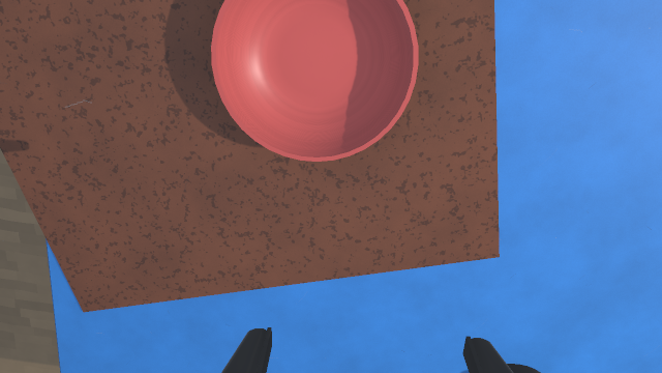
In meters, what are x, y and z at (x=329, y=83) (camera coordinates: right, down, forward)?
(-0.001, -0.070, 0.298)

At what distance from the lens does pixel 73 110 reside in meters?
0.313

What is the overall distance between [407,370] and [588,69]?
29.6 centimetres

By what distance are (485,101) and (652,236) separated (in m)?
0.184

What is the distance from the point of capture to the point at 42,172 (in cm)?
33.4

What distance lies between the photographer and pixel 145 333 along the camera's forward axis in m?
0.400

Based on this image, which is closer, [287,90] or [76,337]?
[287,90]

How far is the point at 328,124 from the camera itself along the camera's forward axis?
0.304m

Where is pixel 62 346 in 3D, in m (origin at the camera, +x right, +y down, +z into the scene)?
(-0.250, 0.149, 0.409)

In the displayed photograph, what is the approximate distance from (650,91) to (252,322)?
35.7 cm

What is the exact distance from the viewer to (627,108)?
308 millimetres

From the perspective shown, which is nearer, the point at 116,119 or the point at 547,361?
the point at 116,119

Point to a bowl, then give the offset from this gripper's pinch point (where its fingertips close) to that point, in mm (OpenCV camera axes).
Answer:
[314, 72], offset (-21, -121, 168)

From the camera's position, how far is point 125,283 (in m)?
0.375

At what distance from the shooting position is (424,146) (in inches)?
12.60

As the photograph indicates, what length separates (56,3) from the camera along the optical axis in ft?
0.933

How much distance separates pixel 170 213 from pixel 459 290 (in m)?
0.248

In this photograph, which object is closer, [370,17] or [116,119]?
[370,17]
